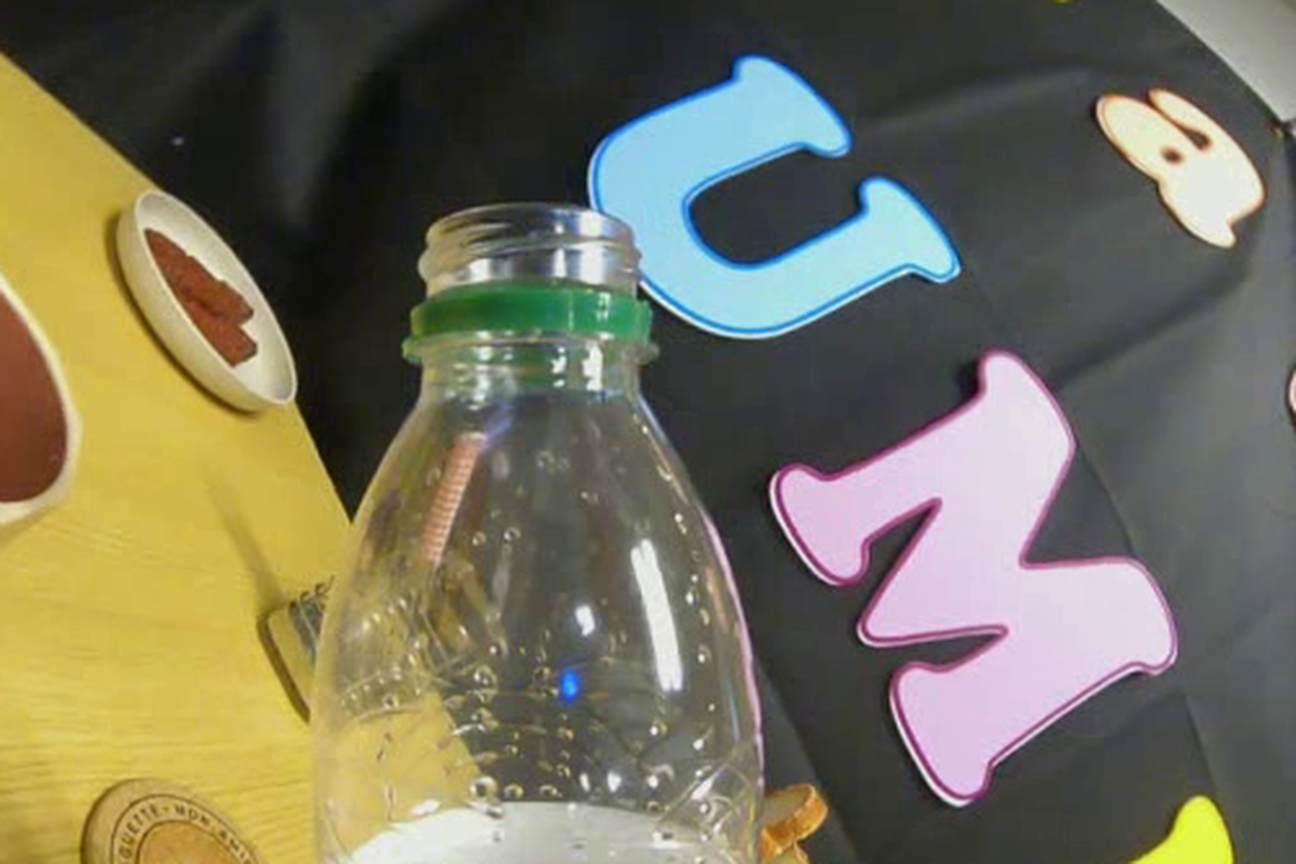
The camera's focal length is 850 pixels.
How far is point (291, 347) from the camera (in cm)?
77.0
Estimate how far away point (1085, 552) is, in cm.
64.2
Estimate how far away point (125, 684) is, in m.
0.296
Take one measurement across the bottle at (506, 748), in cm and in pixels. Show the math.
Physical size ≈ 5.3 cm
Edge pixels: (319, 759), (758, 735)
Size in the image = √((758 - 319)² + (759 - 735)²) = 440 px
